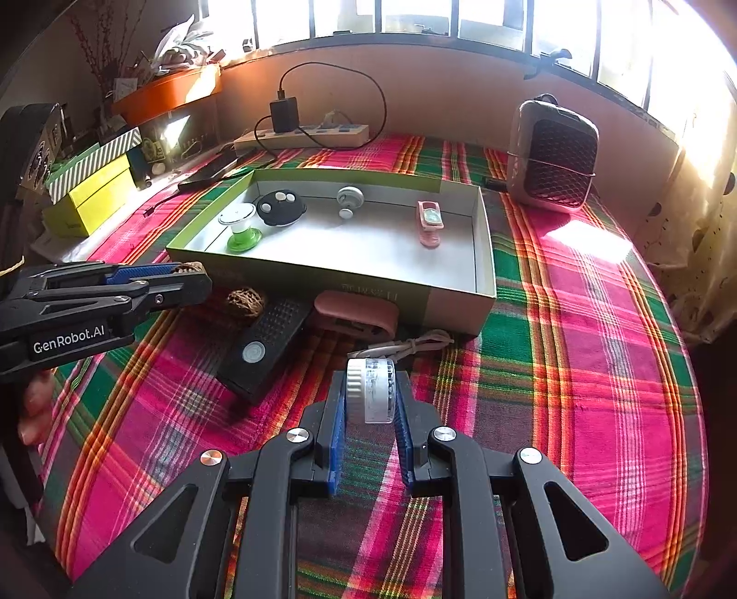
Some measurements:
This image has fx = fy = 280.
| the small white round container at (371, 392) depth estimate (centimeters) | 10.3 |
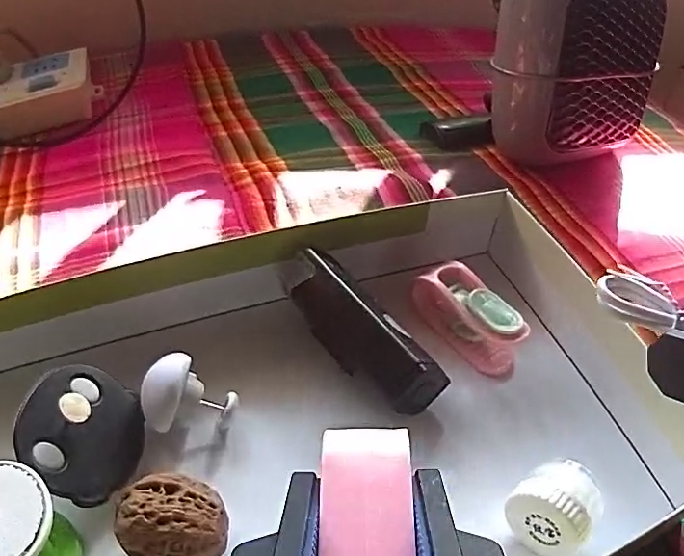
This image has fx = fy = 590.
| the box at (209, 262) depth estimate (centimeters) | 20.7 |
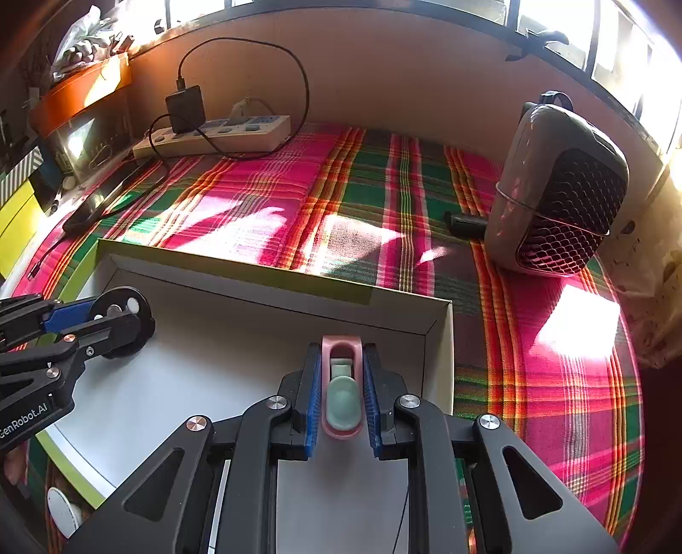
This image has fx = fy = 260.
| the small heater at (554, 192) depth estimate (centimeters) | 11.1 |
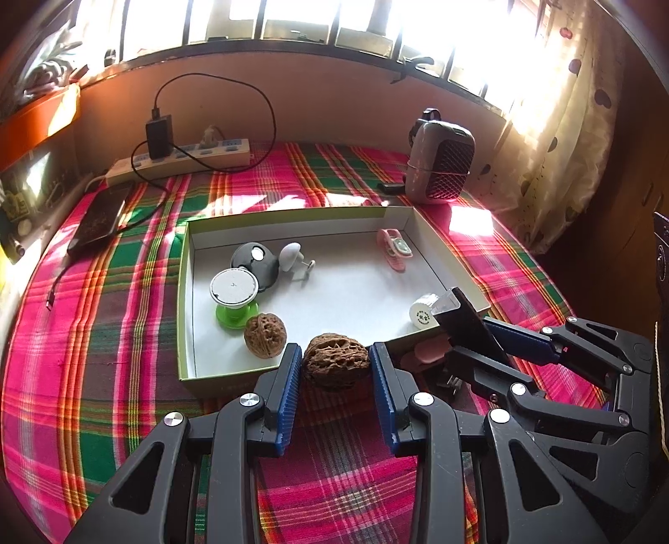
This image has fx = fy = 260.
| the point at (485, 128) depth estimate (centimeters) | 52.8 |
